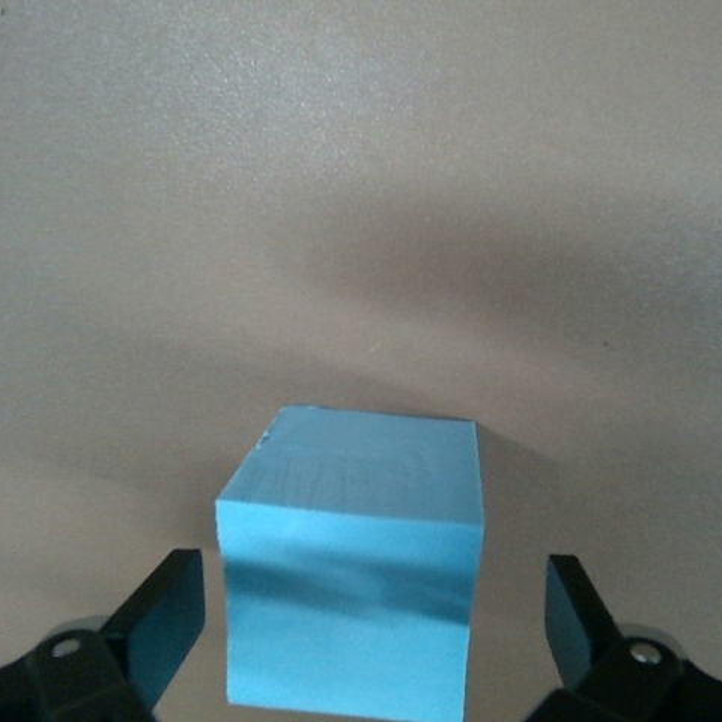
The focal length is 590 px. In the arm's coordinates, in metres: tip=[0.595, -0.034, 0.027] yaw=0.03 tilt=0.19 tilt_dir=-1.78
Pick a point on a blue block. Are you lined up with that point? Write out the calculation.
Blue block: at (355, 588)
Going straight down, the gripper lands at: (375, 587)
Offset right in the picture ≈ 0.000 m
Offset up in the picture ≈ 0.023 m
Picture right, in the arm's axes = (cos(yaw), sin(yaw)) = (cos(0.03), sin(0.03)) = (1.000, 0.030)
Picture up, in the arm's axes = (-sin(yaw), cos(yaw)) = (-0.030, 1.000)
Move = offset right × picture right + offset up × picture up = 0.000 × (1.000, 0.030) + 0.023 × (-0.030, 1.000) = (-0.001, 0.023) m
New position = tip + move = (0.595, -0.034) + (-0.001, 0.023) = (0.594, -0.011) m
Length of the move = √((-0.001)² + 0.023²) = 0.023 m
Lined up (within 0.02 m)? 0.023 ≥ 0.02, so no
